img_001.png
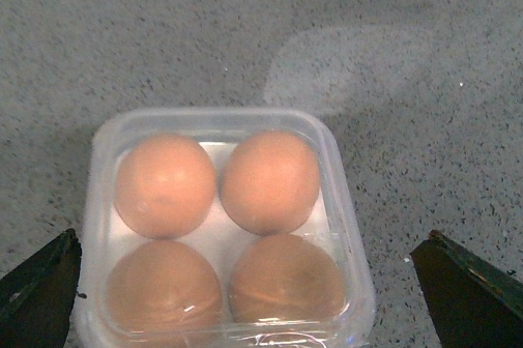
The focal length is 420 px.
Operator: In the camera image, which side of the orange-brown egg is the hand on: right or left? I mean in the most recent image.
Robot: right
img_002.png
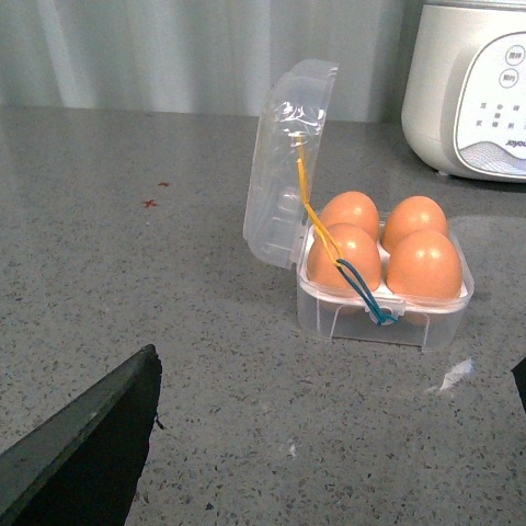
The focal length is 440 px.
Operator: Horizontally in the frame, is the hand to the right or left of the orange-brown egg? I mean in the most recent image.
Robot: left
